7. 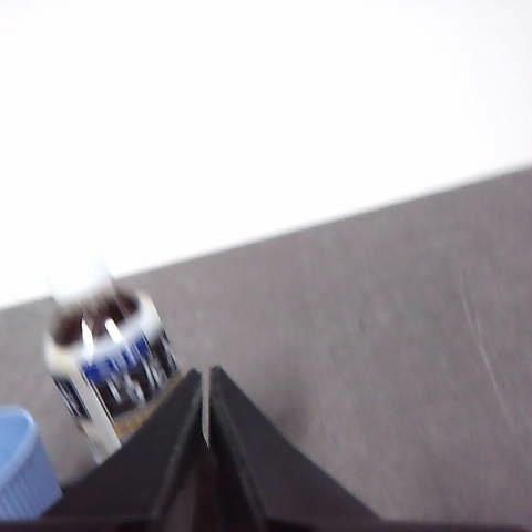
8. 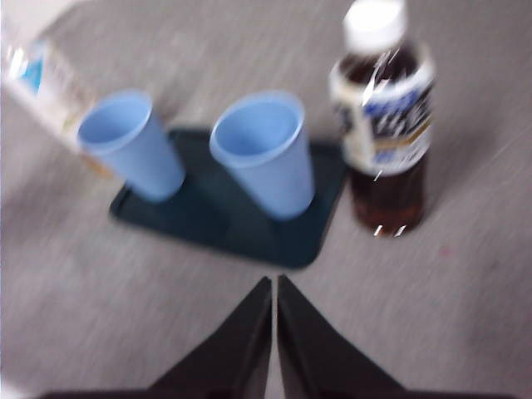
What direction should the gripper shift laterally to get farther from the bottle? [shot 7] Right.
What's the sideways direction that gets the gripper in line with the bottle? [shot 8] Right.
